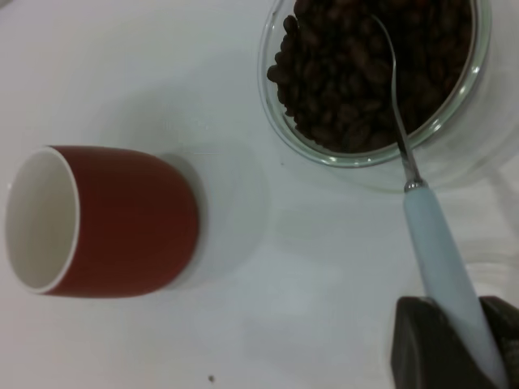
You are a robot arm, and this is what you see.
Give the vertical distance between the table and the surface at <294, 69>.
7.4 centimetres

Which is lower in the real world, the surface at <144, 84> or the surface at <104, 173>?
the surface at <144, 84>

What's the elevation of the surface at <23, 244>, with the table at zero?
8.2 centimetres

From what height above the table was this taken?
23.4 centimetres

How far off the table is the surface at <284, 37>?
7.6 centimetres

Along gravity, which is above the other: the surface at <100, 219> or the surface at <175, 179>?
the surface at <100, 219>

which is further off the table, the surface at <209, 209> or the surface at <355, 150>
the surface at <355, 150>

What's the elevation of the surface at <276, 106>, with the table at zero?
7.5 centimetres

